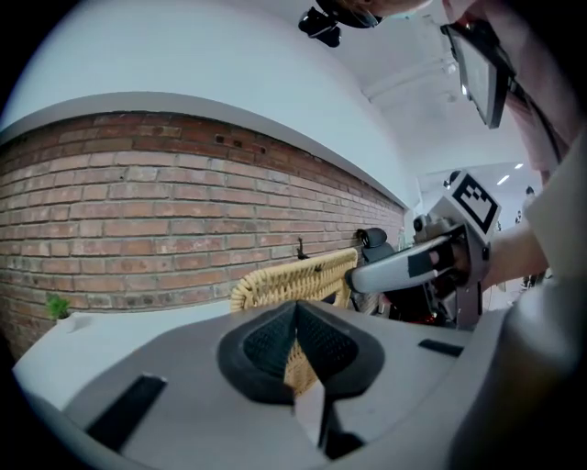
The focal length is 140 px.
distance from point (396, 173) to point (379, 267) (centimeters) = 211.6
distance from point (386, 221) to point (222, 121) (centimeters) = 185.9
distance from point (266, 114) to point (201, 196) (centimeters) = 37.6
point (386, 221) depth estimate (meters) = 1.554
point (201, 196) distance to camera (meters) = 0.411
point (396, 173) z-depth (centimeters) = 154.3
